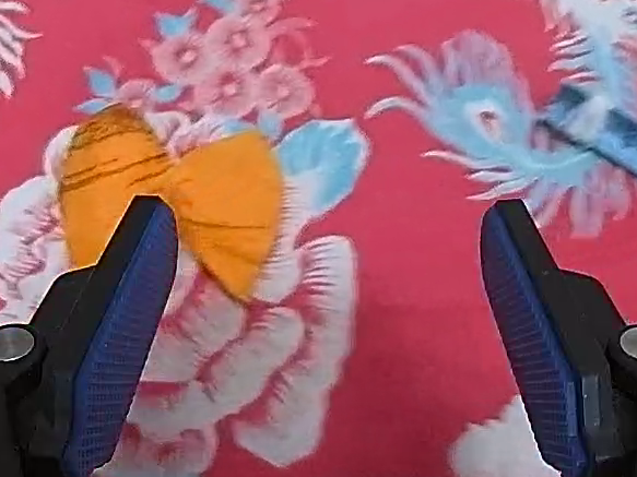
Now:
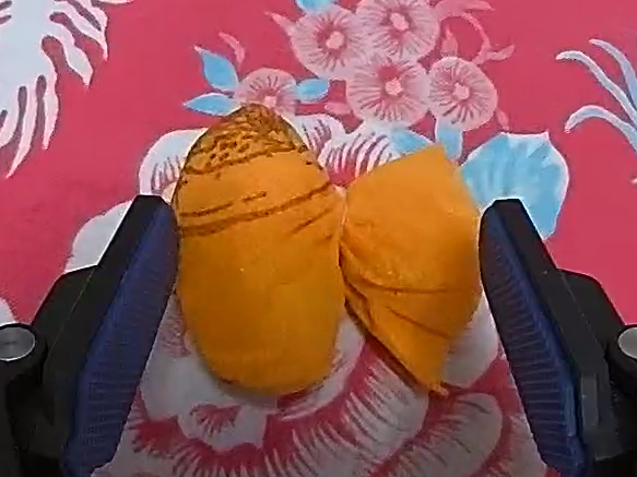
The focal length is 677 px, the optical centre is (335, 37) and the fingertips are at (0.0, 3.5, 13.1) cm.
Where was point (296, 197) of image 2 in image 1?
[137, 161]
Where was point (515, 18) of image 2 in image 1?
[336, 32]
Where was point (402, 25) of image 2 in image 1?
[241, 43]
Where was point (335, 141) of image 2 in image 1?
[183, 129]
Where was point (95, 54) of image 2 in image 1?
[14, 75]
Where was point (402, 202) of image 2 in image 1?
[218, 167]
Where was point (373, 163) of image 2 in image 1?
[207, 142]
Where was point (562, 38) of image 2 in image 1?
[374, 46]
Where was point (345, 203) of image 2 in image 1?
[178, 167]
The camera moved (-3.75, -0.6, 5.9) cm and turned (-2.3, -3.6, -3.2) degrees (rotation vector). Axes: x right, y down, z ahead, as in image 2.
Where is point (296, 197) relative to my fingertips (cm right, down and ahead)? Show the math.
Same point in image 1: (137, 161)
Lens distortion: too large to triangulate
Depth ≈ 12.4 cm
Right of the camera = (x - centre x) * depth / focal length = (296 - 335) * 12.4 / 677 = -0.7 cm
Down from the camera = (y - centre y) * depth / focal length = (197 - 37) * 12.4 / 677 = 2.9 cm
From the fingertips = (right, down, depth) - fingertips = (-0.7, 2.9, 12.4) - (0.0, 3.5, 13.1) = (-0.7, -0.6, -0.7) cm
Is that point where the fingertips would close? yes
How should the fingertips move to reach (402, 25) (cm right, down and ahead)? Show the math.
Same point in image 1: (241, 43)
Lens distortion: small
Without the rotation = (241, 43) rotated by (2.3, 3.6, 3.2) degrees = (285, 12)
Disparity in x = 285 - 402 = -117 px
Pixels from centre = 285 - 335 = -50 px
Depth = (focal length * move right - pixels from centre * move ahead) / disparity = (677 * (-3.75) - (-50) * 5.9) / (-117) = (-2538.75 - (-295)) / (-117) = -2243.75 / (-117) = 19.2 cm
Right of the camera = (x - centre x) * depth / focal length = (402 - 335) * 19.2 / 677 = 1.9 cm
Down from the camera = (y - centre y) * depth / focal length = (25 - 37) * 19.2 / 677 = -0.3 cm
From the fingertips = (right, down, depth) - fingertips = (1.9, -0.3, 19.2) - (0.0, 3.5, 13.1) = (1.9, -3.8, 6.1) cm
Is that point where the fingertips would close? no
